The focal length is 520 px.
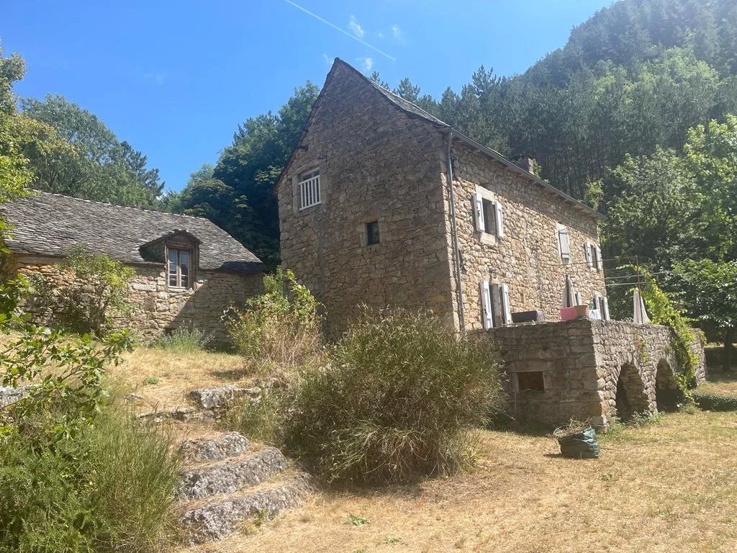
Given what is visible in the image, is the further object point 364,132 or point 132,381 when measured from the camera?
point 364,132

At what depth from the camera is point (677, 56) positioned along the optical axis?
36125mm

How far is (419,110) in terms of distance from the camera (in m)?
13.9

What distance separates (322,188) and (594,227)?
34.6 feet

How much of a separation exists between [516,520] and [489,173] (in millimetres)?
9698

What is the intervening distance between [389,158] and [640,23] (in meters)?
42.2

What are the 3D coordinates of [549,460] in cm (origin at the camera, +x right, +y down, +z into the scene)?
(271, 275, 780)

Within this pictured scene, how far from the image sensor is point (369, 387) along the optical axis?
6785 millimetres

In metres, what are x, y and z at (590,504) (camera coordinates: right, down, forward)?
(2.44, 2.51, 5.74)

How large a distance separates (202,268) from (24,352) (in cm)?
1253

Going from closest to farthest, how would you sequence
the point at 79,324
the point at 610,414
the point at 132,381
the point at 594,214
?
the point at 132,381 < the point at 610,414 < the point at 79,324 < the point at 594,214

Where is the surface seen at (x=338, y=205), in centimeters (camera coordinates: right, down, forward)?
(-80, -189, 1393)

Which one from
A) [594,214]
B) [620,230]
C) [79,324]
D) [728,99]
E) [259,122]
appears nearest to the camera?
[79,324]

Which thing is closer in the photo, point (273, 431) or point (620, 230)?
point (273, 431)

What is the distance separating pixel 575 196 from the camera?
3059 centimetres

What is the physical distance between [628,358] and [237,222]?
21.4m

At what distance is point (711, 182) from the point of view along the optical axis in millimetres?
20172

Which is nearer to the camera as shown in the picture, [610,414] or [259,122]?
[610,414]

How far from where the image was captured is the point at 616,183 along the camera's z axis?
94.0ft

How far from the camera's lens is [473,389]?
22.9 feet

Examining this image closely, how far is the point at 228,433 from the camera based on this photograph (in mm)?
6547

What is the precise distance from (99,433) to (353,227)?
9389 mm

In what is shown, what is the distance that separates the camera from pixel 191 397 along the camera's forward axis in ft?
25.1
